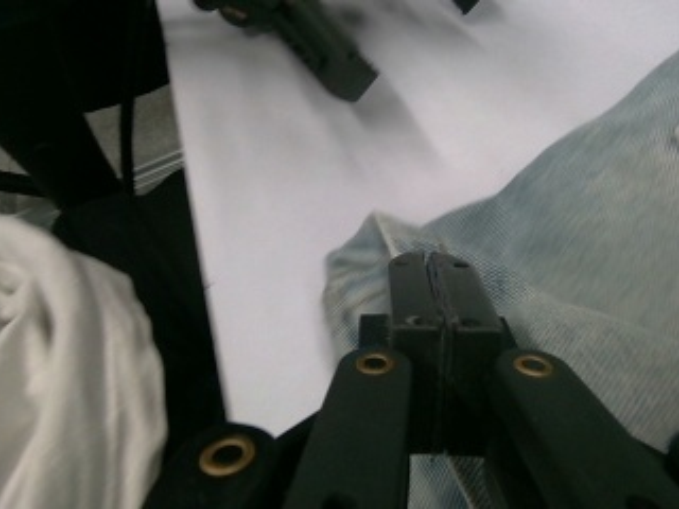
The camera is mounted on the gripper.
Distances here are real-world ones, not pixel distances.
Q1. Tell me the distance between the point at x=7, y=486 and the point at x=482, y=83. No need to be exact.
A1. approximately 27 centimeters

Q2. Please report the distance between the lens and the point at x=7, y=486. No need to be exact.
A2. approximately 19 centimeters

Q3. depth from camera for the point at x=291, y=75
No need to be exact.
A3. approximately 26 centimeters

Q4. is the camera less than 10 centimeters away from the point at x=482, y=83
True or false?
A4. false

